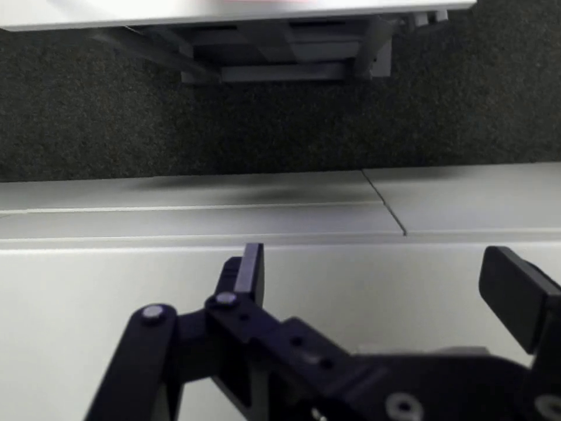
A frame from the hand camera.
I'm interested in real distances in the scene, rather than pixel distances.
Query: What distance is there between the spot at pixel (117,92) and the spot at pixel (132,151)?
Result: 0.7 feet.
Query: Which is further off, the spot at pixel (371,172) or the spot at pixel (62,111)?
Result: The spot at pixel (62,111).
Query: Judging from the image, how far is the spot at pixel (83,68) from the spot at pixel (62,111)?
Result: 0.5 feet.
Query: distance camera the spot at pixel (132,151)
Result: 4.5 feet.
